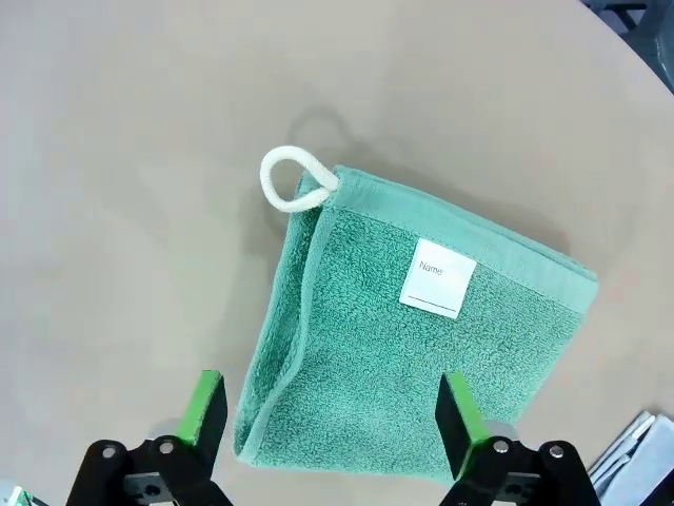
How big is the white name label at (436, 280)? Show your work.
Actual size ≈ 3.1 cm
Opposite edges: (427, 310), (448, 248)
Apparent size = √((448 − 427)² + (310 − 248)²) = 65 px
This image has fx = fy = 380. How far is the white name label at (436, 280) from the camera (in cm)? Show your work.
Depth = focal length × actual size / apparent size = 380 × 3.1 / 65 = 18.1 cm
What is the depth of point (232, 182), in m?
0.17
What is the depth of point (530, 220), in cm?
18.9
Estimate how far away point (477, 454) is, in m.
0.08
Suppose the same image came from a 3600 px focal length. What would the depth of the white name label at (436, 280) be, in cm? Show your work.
Depth = focal length × actual size / apparent size = 3600 × 3.1 / 65 = 171.7 cm
